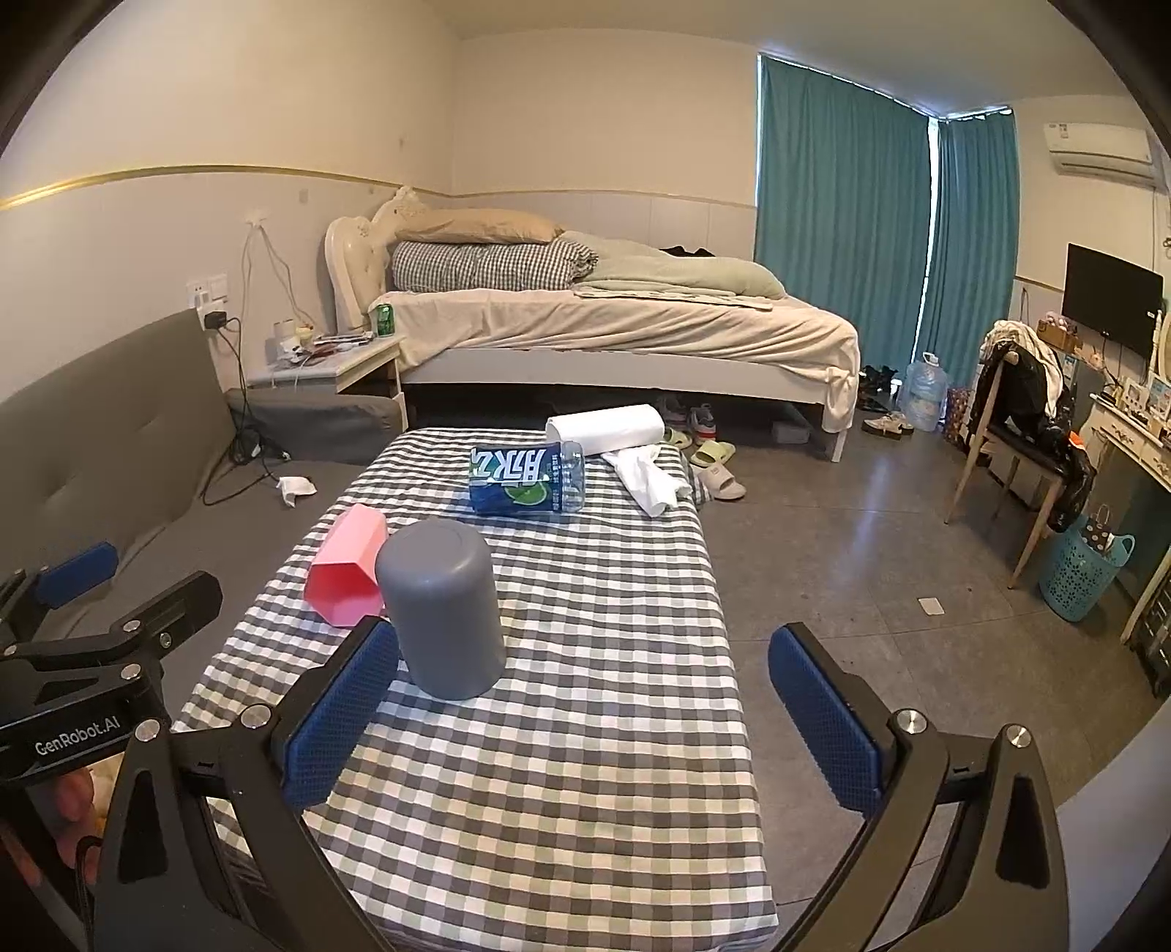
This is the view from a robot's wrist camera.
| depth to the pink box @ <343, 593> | 29.8 centimetres. |
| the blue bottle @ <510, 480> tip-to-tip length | 10.8 centimetres. |
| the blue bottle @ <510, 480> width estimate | 6.5 centimetres. |
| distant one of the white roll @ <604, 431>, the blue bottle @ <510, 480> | The white roll. |
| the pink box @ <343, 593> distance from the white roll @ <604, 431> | 35.4 centimetres. |
